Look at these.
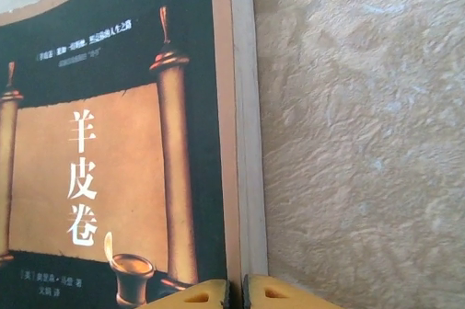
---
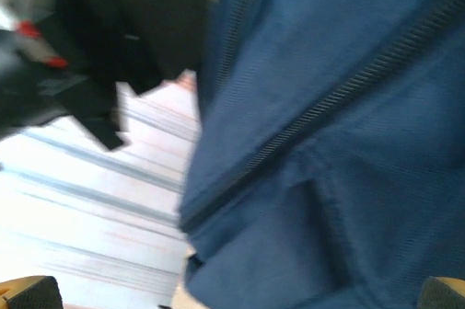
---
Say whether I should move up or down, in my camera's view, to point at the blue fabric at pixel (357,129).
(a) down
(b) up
(b) up
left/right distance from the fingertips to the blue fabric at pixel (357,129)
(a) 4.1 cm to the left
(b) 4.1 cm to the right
(b) 4.1 cm to the right
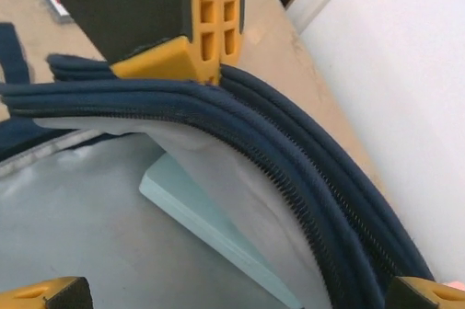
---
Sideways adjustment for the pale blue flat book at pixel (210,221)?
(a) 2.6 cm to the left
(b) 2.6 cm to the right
(a) 2.6 cm to the left
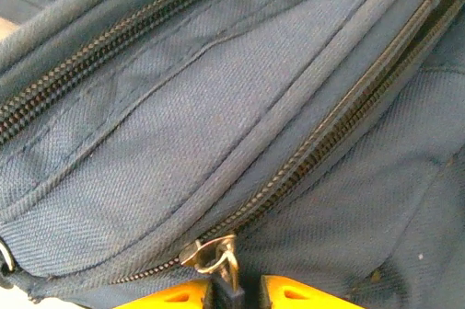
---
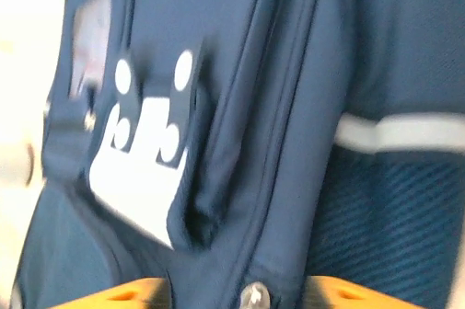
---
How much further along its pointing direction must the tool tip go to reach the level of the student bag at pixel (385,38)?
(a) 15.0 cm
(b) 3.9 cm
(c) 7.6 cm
(c) 7.6 cm
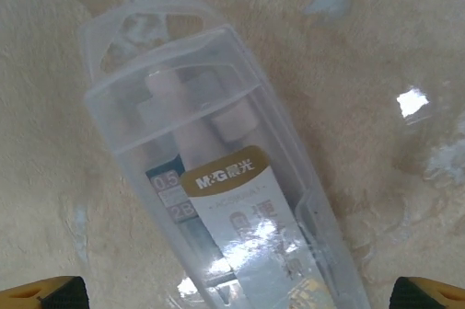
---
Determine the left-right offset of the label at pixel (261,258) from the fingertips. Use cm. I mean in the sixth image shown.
0.6 cm to the right
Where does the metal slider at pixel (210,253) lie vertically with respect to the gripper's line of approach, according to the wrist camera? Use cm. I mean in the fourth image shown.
1.2 cm up
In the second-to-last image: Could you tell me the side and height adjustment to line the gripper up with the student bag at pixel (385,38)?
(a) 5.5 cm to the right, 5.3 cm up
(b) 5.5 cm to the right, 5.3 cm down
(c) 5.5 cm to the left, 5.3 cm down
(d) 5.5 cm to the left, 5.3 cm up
(a) 5.5 cm to the right, 5.3 cm up
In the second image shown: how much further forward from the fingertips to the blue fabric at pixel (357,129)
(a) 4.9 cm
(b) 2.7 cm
(a) 4.9 cm
